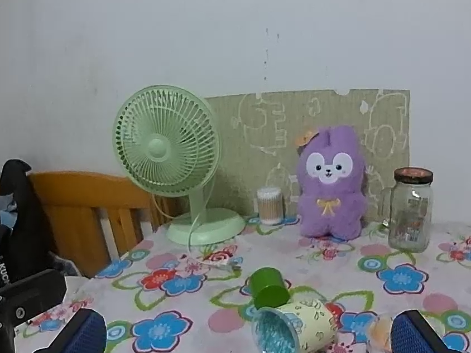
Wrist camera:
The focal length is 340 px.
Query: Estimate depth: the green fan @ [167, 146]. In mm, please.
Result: About 590 millimeters.
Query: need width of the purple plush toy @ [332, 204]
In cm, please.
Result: About 12.3 centimeters.
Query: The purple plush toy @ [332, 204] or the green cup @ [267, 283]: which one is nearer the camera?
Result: The green cup.
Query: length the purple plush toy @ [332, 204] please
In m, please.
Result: About 0.217 meters.
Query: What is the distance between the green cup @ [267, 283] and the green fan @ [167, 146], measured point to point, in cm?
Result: About 30.3 centimeters.
